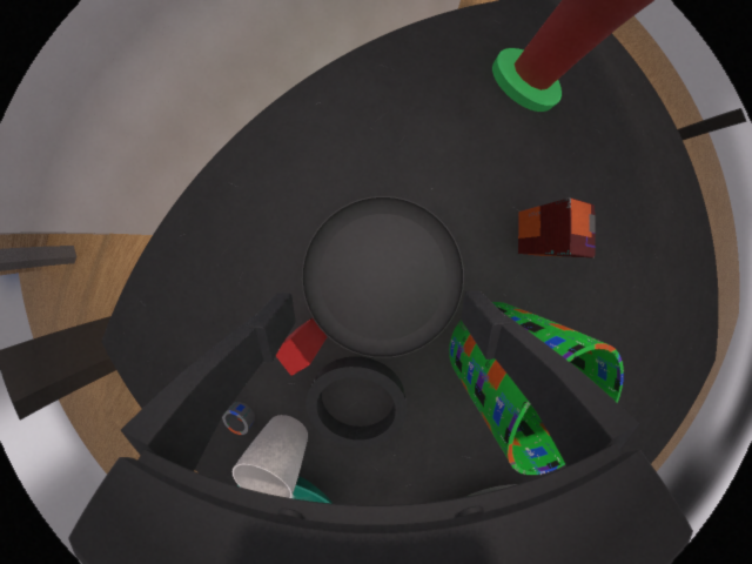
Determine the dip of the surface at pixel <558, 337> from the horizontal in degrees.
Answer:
90
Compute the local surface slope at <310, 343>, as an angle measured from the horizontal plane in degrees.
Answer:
90
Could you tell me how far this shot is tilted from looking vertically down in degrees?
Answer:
6
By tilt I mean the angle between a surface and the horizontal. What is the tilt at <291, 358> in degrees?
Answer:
0
